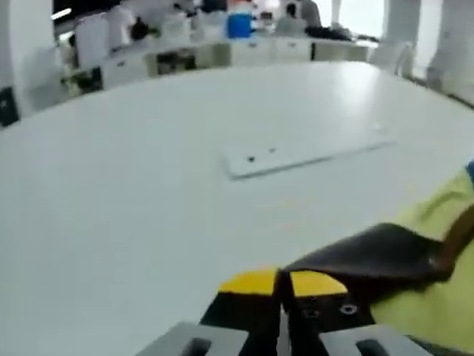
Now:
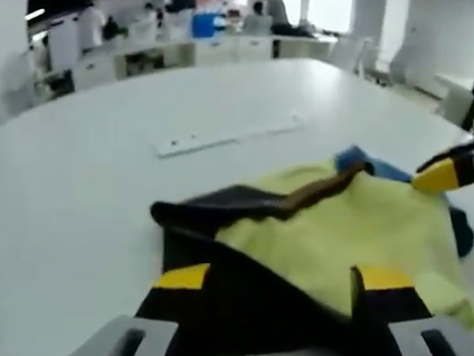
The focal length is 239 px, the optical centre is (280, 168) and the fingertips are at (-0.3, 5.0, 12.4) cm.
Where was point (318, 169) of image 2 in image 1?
[454, 195]
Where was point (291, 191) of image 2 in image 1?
[443, 236]
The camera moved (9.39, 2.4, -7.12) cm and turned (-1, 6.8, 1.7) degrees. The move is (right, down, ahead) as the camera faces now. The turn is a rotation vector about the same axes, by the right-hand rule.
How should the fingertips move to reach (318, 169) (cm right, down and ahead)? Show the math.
In image 1: (454, 195)
Lens distortion: too large to triangulate
Depth ≈ 30.0 cm
Right of the camera = (x − centre x) × depth / focal length = (318 − 280) × 30.0 / 239 = 4.8 cm
Down from the camera = (y − centre y) × depth / focal length = (169 − 168) × 30.0 / 239 = 0.1 cm
Offset = (right, down, depth) − fingertips = (4.8, 0.1, 30.0) − (-0.3, 5.0, 12.4) = (5.1, -4.9, 17.6) cm
Between the fingers? no
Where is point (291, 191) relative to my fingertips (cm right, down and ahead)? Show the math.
In image 1: (443, 236)
Lens distortion: too large to triangulate
Depth ≈ 26.1 cm
Right of the camera = (x − centre x) × depth / focal length = (291 − 280) × 26.1 / 239 = 1.2 cm
Down from the camera = (y − centre y) × depth / focal length = (191 − 168) × 26.1 / 239 = 2.5 cm
Offset = (right, down, depth) − fingertips = (1.2, 2.5, 26.1) − (-0.3, 5.0, 12.4) = (1.5, -2.5, 13.7) cm
Between the fingers? no
